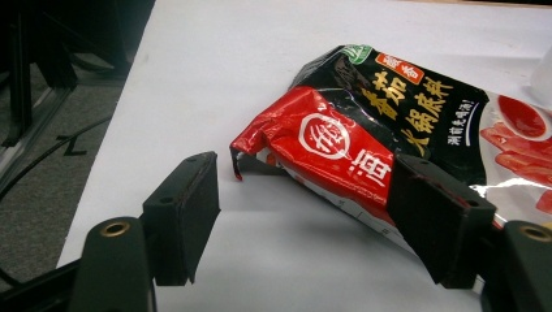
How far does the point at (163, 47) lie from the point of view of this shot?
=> 0.232 m
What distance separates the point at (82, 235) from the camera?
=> 0.118 m
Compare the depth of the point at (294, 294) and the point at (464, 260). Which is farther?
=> The point at (294, 294)
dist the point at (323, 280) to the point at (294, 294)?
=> 0.013 m
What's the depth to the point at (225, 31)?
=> 0.262 m
